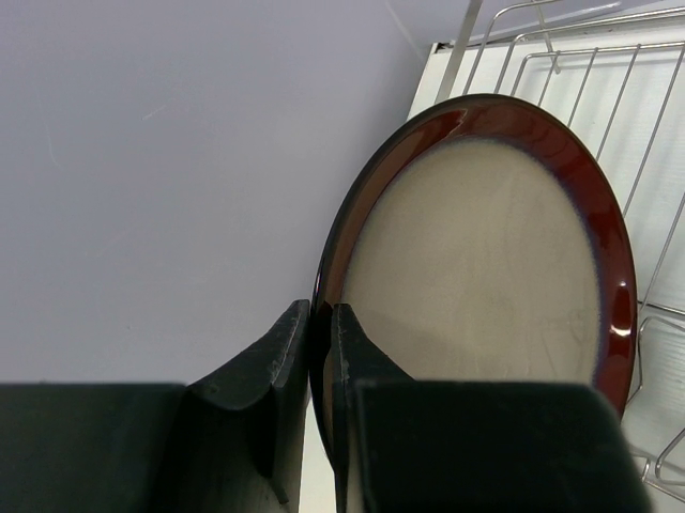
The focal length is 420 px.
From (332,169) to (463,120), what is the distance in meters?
0.311

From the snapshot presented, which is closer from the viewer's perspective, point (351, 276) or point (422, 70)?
point (351, 276)

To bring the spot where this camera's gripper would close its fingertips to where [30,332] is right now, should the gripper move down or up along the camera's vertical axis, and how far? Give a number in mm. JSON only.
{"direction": "down", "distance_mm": 36}

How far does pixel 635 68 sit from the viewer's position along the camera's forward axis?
0.339 metres

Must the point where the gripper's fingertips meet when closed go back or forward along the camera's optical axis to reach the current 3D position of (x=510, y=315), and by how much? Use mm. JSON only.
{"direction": "forward", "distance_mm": 52}

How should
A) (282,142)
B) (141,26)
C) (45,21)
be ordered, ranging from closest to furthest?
(45,21), (141,26), (282,142)

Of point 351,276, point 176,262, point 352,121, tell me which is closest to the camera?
point 351,276

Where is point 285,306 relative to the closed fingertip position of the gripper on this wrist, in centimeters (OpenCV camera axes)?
(-5.5, 3.2, 33.2)

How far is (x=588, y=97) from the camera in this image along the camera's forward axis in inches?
14.09

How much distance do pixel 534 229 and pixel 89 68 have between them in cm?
31.6

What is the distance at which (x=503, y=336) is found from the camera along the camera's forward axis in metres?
0.200

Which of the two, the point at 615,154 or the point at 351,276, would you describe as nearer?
the point at 351,276

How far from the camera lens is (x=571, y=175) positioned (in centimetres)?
21.8

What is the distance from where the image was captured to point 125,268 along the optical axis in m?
0.350

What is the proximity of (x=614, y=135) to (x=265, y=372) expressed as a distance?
1.217 feet

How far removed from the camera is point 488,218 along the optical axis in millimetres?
193

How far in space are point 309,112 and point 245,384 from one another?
0.404 metres

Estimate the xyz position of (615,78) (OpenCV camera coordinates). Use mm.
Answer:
(233, -155, 346)

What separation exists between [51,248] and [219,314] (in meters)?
0.162

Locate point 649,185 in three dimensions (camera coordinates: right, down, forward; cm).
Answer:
(23.6, -5.9, 31.4)

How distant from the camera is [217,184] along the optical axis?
15.26 inches

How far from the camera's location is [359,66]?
0.466 meters

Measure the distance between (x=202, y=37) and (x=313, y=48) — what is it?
119 millimetres

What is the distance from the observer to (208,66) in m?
0.354

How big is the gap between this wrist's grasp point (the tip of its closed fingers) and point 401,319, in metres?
0.038

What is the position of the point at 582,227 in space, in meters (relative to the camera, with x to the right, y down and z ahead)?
(0.136, -0.020, 0.230)

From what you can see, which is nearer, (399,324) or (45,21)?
(399,324)
